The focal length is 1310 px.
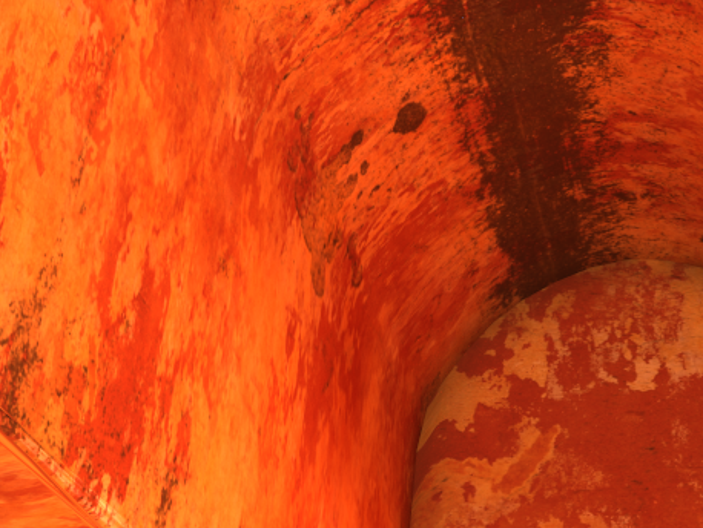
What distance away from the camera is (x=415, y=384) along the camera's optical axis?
245 inches

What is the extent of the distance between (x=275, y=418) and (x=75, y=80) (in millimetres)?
1480

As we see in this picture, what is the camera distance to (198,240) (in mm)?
3984

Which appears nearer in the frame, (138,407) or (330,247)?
(138,407)

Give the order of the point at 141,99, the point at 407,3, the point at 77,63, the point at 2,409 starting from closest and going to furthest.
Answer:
the point at 2,409 → the point at 77,63 → the point at 141,99 → the point at 407,3

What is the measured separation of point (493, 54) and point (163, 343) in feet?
7.17

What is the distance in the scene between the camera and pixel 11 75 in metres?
3.08

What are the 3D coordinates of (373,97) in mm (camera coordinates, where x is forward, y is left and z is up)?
(5118, -78, 618)

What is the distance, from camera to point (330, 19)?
4755mm

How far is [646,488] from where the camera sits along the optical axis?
584cm

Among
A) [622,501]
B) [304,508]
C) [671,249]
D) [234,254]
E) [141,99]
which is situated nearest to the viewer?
[141,99]

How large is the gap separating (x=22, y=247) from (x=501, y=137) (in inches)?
117

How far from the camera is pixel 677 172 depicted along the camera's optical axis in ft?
19.4

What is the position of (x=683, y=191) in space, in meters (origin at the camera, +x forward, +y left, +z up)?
(6.00, -1.48, 0.35)

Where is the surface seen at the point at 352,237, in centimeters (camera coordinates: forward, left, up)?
(536, -1, 10)

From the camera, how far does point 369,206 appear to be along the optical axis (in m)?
5.39

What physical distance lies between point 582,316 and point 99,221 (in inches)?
138

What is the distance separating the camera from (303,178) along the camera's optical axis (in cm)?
488

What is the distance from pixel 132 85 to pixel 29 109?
1.78 ft

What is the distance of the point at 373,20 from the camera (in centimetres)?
491

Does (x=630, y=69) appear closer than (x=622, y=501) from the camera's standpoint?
Yes

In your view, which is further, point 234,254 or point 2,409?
point 234,254

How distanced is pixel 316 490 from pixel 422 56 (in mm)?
1655
